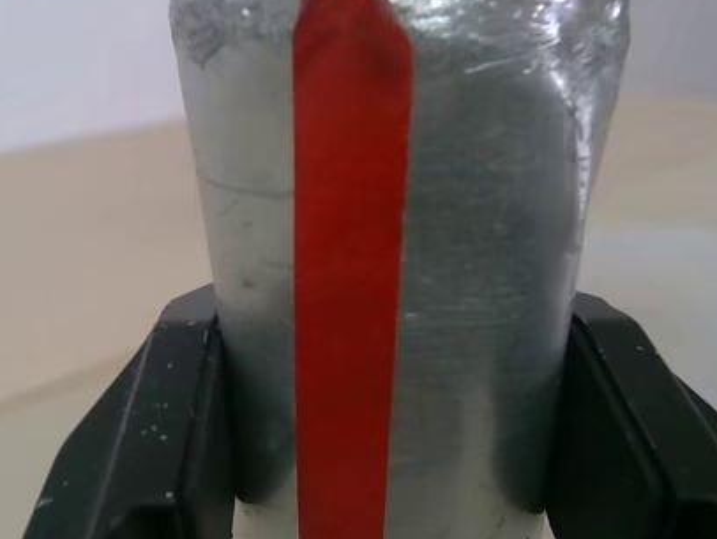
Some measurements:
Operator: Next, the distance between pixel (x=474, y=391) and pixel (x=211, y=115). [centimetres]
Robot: About 3.6 cm
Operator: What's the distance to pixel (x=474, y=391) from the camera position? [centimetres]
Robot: About 6.9 cm
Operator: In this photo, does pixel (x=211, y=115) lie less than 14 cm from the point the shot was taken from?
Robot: Yes
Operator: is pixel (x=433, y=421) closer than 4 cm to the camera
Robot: No
